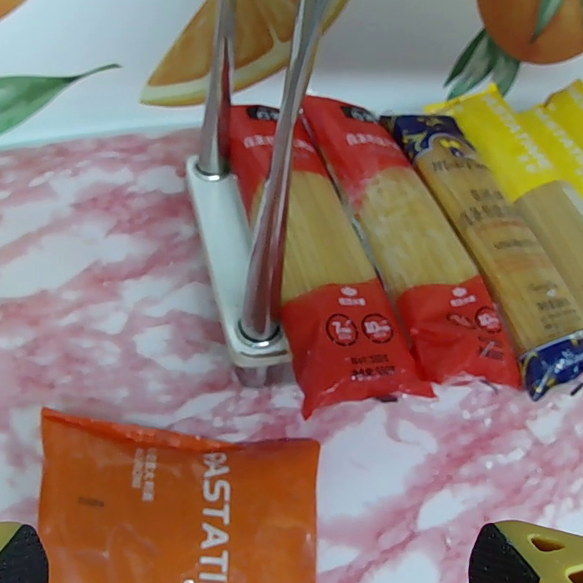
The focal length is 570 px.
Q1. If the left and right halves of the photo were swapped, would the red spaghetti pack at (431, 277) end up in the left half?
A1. yes

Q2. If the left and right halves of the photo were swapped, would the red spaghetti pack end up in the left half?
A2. yes

